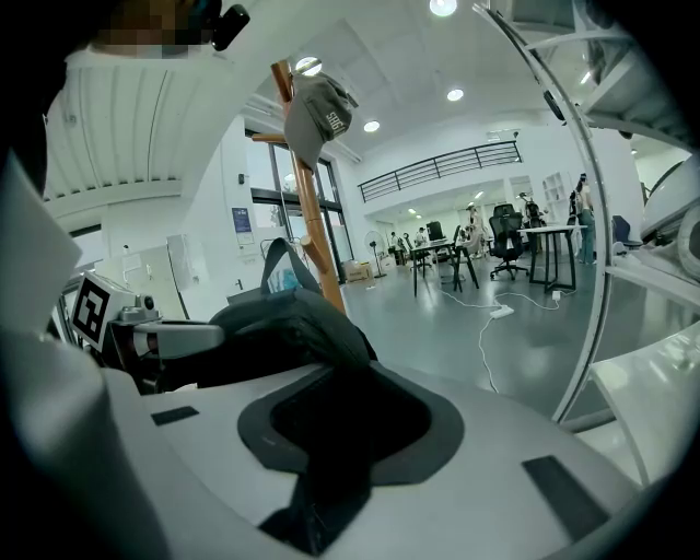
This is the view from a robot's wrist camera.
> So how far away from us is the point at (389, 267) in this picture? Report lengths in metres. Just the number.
5.62
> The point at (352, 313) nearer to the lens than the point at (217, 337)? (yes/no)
No
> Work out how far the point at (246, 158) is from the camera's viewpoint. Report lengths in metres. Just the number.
2.44
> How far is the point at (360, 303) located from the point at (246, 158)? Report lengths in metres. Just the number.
3.61
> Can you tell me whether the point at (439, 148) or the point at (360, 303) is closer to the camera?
point at (360, 303)
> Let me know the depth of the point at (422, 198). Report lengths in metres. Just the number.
5.04
